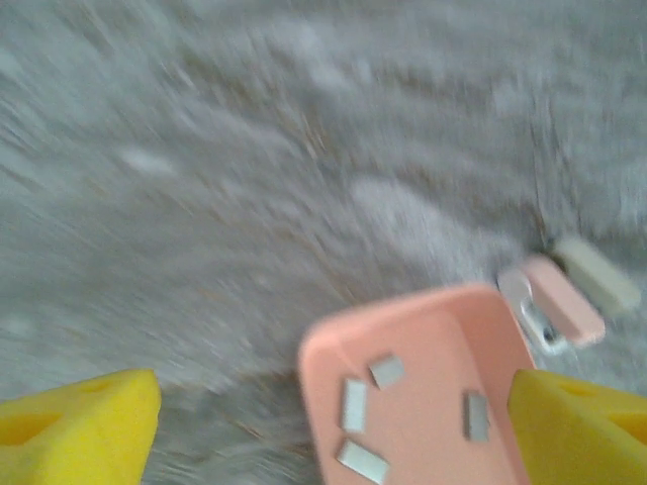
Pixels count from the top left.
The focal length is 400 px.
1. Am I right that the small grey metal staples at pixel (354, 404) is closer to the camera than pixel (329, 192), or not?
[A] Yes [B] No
[A] Yes
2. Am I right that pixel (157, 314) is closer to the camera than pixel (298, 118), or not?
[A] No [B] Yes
[B] Yes
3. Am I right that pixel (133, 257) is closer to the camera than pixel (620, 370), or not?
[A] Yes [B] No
[A] Yes
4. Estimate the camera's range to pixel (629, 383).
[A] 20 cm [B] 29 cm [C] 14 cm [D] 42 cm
[B] 29 cm
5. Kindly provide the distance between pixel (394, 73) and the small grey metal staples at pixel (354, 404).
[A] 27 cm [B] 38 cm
[A] 27 cm
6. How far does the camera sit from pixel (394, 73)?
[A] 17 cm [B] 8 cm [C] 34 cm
[C] 34 cm
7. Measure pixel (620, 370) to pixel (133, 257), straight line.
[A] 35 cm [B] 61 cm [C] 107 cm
[A] 35 cm
